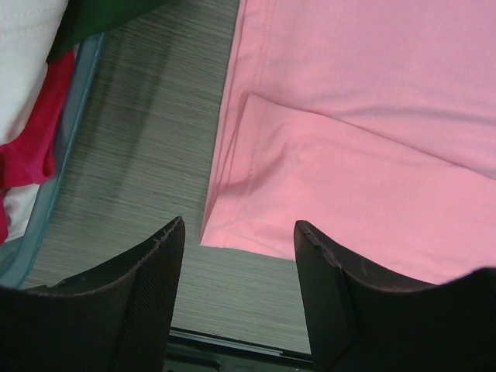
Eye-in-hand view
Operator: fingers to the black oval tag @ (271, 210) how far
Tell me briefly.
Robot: I can't spot any black oval tag.
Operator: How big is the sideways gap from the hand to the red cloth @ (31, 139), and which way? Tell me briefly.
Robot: Probably 133 mm left.
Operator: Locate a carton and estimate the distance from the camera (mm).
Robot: I don't see the carton anywhere in the frame.
